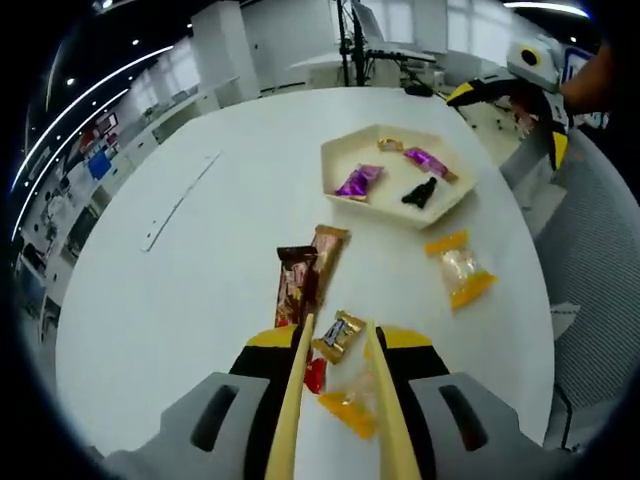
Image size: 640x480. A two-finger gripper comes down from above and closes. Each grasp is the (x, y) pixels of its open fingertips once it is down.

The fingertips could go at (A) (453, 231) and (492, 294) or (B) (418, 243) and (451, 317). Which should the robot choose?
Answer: A

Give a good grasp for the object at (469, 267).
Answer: [[434, 278], [480, 258]]

